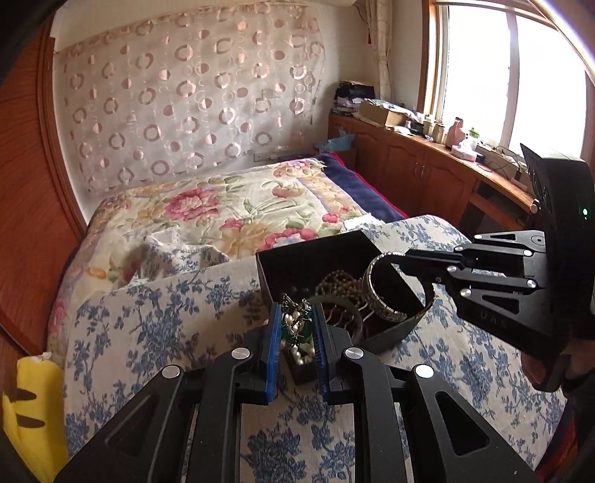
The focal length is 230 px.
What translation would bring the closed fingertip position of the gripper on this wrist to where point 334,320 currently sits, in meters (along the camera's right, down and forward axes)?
(0.039, 0.035, 0.098)

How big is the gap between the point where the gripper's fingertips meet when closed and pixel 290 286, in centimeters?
12.9

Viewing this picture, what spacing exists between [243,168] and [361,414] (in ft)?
7.03

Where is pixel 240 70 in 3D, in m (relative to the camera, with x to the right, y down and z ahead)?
(-0.458, -1.468, 1.356)

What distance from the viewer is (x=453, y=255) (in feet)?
0.48

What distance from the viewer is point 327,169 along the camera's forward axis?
126.7 centimetres

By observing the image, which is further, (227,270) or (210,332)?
(227,270)

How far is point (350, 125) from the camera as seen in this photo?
1.72 meters

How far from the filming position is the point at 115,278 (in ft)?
1.93

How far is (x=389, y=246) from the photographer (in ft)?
1.10

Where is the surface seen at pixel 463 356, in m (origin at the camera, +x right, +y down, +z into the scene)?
(0.192, 0.120, 0.193)

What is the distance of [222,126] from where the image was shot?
1.64 m

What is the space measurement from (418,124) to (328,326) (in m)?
1.90

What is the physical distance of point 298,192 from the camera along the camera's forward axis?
106.0 centimetres

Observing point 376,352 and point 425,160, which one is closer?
point 376,352

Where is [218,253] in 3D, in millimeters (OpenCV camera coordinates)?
(-234, 3, 650)

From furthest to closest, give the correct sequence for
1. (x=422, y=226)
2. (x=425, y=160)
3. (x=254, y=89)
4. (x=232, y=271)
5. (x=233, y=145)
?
1. (x=233, y=145)
2. (x=254, y=89)
3. (x=425, y=160)
4. (x=422, y=226)
5. (x=232, y=271)

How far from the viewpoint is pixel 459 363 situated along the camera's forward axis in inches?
7.40

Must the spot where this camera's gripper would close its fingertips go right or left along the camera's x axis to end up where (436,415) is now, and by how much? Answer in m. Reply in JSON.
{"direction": "right", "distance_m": 0.040}

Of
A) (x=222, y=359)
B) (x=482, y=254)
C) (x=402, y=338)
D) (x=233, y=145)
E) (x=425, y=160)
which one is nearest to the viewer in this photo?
(x=222, y=359)

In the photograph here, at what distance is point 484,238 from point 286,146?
2.06m

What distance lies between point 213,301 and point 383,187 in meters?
1.68

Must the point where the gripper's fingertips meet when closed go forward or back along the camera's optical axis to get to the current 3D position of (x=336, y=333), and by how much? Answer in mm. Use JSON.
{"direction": "back", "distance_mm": 38}

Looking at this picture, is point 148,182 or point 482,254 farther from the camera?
point 148,182

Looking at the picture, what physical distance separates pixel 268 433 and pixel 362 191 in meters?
1.10

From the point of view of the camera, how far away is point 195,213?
36.34 inches

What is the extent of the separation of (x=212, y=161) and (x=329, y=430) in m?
2.05
